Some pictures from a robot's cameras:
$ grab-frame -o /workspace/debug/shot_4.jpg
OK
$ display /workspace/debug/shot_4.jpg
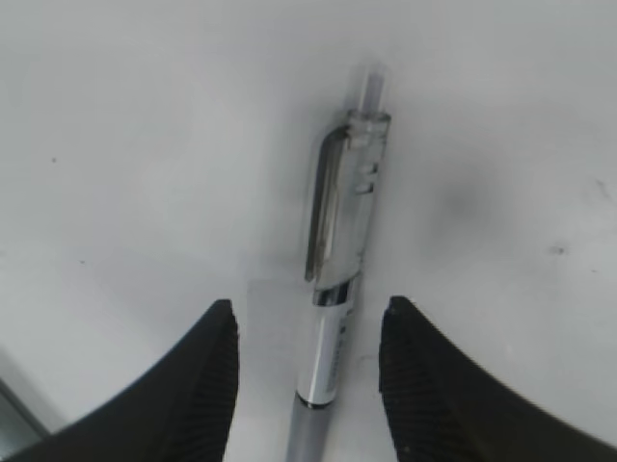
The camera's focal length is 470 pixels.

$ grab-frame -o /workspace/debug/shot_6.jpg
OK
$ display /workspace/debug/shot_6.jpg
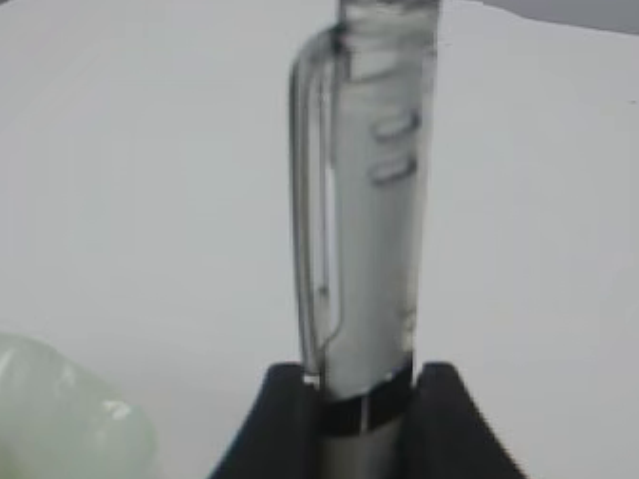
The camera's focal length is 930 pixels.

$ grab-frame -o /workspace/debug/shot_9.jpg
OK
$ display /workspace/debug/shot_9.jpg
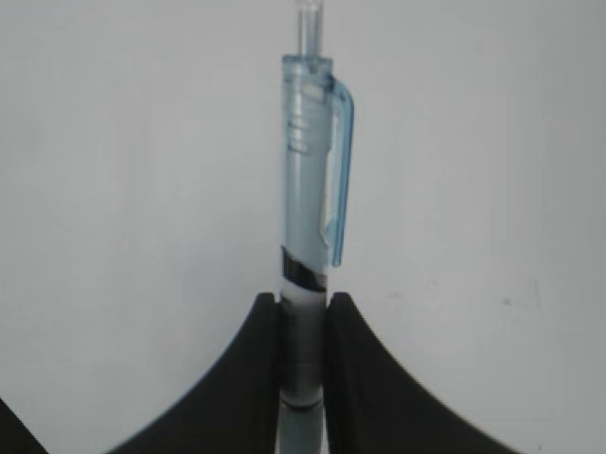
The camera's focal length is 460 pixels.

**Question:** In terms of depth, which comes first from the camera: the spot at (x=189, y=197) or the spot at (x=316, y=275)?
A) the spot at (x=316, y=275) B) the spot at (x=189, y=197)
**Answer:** A

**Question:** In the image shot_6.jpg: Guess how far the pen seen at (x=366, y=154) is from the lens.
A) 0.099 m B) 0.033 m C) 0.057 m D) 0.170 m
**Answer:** A

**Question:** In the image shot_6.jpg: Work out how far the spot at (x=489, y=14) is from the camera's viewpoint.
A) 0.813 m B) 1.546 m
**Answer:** A

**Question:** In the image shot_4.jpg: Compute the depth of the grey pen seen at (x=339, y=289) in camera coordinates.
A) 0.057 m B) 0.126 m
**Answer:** B

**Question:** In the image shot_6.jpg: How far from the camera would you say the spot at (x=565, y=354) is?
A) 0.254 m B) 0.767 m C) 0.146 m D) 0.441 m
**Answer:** D

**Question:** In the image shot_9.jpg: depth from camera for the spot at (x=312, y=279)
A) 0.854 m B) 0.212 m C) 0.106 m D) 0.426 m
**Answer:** C

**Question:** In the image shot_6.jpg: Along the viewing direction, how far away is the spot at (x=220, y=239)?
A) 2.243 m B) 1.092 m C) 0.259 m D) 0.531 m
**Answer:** D

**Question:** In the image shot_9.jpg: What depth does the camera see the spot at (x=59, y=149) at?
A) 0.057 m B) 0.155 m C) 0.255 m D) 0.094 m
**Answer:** C

